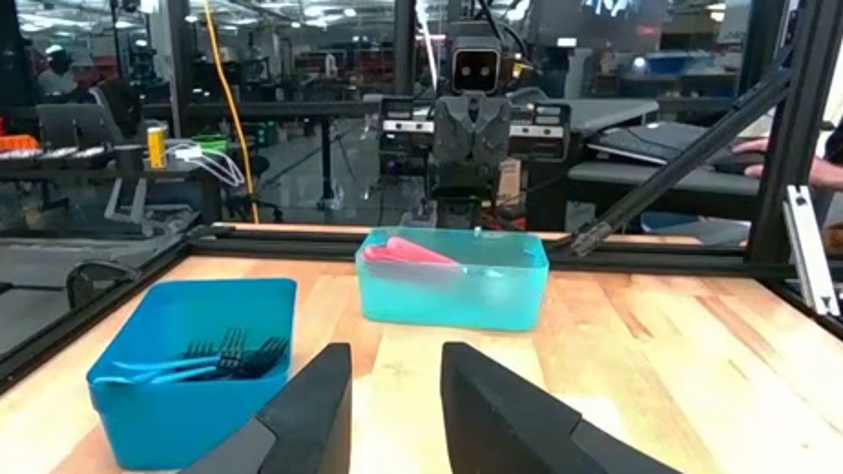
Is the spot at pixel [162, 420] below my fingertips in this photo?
yes
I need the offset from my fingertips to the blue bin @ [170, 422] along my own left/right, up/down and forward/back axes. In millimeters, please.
left: 115 / down: 161 / forward: 212
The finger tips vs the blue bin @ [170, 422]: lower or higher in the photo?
higher
